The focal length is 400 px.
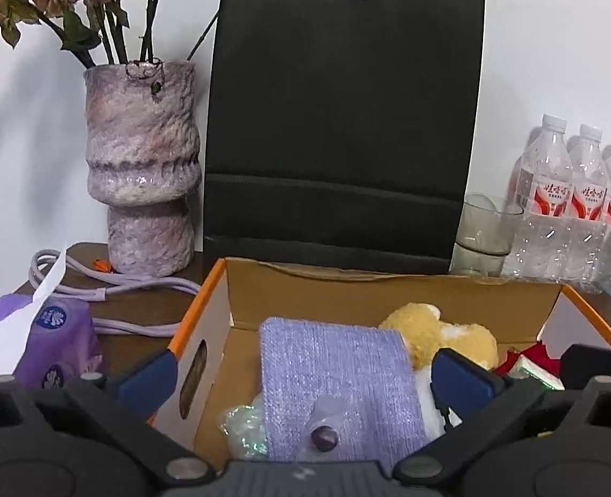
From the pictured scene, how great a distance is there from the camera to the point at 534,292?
335 mm

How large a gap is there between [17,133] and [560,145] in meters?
0.778

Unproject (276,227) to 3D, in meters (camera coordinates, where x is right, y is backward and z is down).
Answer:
(-0.029, -0.400, -0.021)

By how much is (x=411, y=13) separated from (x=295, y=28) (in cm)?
11.0

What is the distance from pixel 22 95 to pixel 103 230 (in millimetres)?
260

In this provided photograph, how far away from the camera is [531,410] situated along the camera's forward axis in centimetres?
7.6

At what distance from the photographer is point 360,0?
1.064 ft

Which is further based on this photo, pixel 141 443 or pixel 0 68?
pixel 0 68

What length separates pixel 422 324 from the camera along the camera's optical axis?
0.974 feet

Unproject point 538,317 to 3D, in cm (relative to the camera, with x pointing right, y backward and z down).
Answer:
(23.3, -34.7, 6.9)

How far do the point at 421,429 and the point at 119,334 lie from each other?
0.276 m

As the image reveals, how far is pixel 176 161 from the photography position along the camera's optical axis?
1.312ft

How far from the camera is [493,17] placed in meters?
0.393

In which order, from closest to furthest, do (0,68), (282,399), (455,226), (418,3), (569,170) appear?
(282,399) → (418,3) → (455,226) → (569,170) → (0,68)

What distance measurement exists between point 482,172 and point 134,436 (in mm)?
505

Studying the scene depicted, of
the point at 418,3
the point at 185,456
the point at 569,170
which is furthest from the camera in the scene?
the point at 569,170

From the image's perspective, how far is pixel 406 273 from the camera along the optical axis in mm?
400

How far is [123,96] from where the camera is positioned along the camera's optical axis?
344 mm

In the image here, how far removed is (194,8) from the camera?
0.416 m

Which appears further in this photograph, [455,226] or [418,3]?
[455,226]

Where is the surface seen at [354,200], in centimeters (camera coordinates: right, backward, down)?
(4.7, -38.4, -4.6)

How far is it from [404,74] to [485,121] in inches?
6.90

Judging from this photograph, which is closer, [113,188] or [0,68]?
[113,188]
